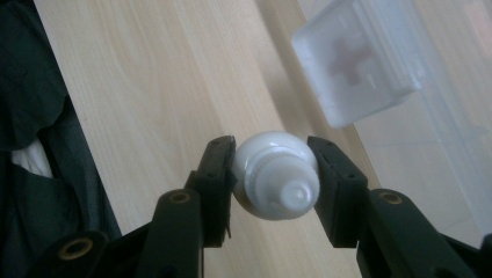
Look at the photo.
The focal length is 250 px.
1. Can you tell whether the small white bottle is broader than 0.06 m?
A) No
B) Yes
A)
2. How far does the small white bottle lie from the point of view of this shot?
A) 0.079 m
B) 0.122 m
C) 0.190 m
D) 0.294 m
A)
